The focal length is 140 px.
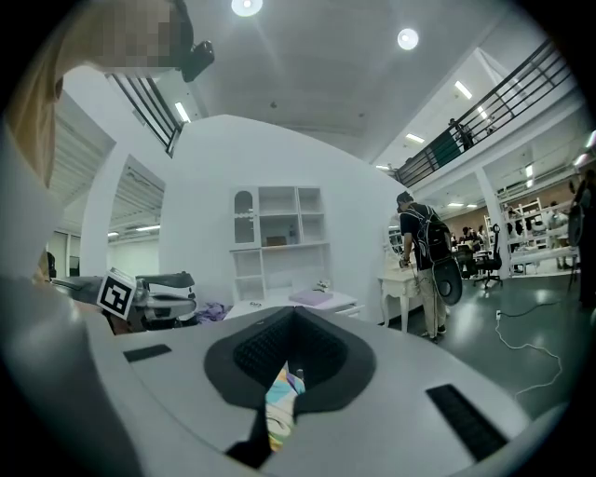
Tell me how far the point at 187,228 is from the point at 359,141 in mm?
7247

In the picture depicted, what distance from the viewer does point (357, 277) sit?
5.550 ft

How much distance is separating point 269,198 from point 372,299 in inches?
74.00

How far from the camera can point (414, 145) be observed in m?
4.867

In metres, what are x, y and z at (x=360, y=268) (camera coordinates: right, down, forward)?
(0.831, 0.418, 1.722)

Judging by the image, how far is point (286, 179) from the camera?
1801mm

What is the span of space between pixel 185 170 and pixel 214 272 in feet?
5.121

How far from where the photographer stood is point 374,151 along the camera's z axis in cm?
528.9

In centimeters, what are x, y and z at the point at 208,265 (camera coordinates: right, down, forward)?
(-104.0, 33.2, 147.6)

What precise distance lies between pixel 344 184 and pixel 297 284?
1.508 metres

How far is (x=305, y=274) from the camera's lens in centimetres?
160.7

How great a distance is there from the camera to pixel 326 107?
3.907 m

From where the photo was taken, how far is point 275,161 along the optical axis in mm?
1835

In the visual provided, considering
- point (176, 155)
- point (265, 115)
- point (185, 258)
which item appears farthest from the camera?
point (265, 115)

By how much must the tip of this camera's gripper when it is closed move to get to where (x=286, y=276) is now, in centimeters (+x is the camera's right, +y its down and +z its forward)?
(-11.5, 39.7, 146.2)

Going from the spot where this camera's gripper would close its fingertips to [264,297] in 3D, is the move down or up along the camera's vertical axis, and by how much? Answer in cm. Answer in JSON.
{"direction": "down", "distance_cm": 53.1}

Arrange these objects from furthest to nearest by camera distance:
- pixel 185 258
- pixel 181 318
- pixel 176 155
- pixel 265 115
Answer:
1. pixel 265 115
2. pixel 176 155
3. pixel 185 258
4. pixel 181 318

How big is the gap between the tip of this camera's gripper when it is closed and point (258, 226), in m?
1.278

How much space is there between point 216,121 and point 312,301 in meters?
3.119

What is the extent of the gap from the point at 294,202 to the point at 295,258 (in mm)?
637

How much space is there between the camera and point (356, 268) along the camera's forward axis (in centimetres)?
171.2

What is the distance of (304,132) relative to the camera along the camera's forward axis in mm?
4902

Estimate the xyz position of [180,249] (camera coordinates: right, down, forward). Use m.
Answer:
(-1.460, 0.156, 1.465)

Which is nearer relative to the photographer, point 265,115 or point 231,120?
point 231,120

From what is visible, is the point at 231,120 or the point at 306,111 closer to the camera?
the point at 231,120

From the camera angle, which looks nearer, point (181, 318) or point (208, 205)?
point (181, 318)

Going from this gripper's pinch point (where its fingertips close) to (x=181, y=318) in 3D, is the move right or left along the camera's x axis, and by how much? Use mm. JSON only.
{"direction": "left", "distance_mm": 987}
